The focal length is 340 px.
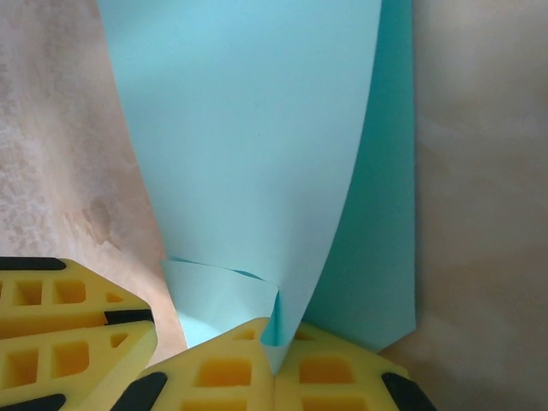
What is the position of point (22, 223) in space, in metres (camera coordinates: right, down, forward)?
(-0.245, 0.013, 0.324)

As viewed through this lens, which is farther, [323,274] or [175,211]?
[175,211]

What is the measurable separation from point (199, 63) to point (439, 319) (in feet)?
0.287

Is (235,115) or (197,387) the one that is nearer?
(197,387)

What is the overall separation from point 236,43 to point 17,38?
187 mm

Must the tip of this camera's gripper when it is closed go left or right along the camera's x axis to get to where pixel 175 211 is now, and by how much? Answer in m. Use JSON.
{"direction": "left", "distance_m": 0.037}

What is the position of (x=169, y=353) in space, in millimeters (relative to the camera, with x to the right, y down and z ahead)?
(-51, 70, 163)

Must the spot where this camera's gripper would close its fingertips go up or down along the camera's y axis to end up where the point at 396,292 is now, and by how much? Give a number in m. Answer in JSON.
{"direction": "up", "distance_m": 0.018}

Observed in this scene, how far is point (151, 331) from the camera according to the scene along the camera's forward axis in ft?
0.391

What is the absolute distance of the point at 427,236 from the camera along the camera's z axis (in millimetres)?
64

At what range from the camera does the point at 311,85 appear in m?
0.072

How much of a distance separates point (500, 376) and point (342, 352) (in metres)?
0.029

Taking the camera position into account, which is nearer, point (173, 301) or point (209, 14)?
point (209, 14)

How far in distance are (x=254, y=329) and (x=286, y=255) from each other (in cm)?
2.0

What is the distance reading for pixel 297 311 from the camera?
0.301 feet

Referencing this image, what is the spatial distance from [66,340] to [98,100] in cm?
9.7

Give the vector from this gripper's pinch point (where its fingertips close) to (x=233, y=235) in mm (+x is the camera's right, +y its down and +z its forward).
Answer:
(-13, -27, 11)

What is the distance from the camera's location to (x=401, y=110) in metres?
0.061

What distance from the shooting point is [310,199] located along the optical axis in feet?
0.263

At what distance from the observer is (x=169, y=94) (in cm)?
10.7

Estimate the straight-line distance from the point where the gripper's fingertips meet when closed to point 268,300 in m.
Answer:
0.010

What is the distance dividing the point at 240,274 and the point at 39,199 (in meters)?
0.226

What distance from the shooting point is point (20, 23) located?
18.3cm

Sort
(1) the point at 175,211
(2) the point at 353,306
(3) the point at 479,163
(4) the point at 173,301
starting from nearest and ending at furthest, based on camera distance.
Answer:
(3) the point at 479,163 < (2) the point at 353,306 < (1) the point at 175,211 < (4) the point at 173,301

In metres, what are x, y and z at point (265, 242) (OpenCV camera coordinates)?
(-0.002, 0.009, 0.095)

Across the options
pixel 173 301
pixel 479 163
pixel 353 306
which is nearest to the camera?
pixel 479 163

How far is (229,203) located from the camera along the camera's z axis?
0.331ft
